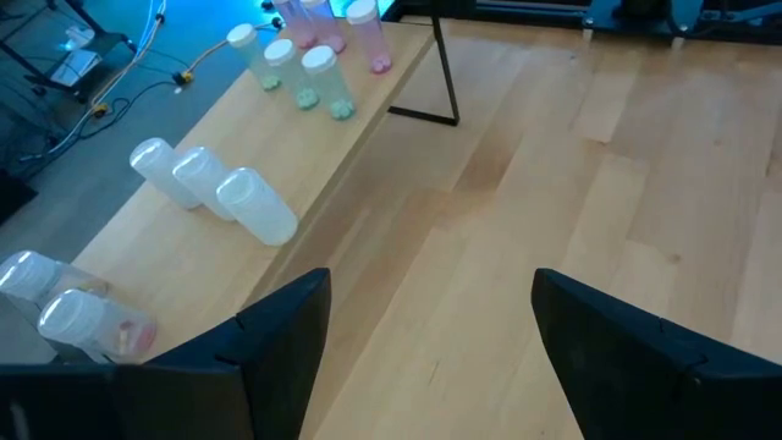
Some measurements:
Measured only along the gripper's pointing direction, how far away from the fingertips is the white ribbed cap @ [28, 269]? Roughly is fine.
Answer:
0.16 m.
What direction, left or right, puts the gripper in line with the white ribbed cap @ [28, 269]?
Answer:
Left.
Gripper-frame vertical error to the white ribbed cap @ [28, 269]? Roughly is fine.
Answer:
Down 0.07 m.
